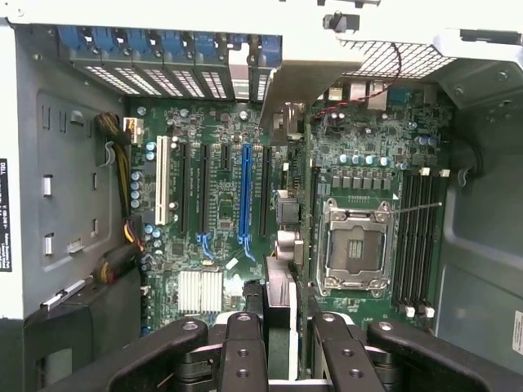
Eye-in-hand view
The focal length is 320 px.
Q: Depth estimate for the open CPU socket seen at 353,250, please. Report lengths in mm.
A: Around 330 millimetres
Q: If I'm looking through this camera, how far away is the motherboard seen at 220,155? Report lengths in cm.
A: Around 31.9 centimetres
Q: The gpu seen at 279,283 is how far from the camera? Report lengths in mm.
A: Around 128 millimetres
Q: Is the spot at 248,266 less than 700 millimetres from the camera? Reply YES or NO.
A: YES
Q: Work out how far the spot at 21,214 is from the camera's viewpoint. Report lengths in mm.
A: Around 180 millimetres
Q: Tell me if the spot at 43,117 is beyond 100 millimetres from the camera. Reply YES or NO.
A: YES
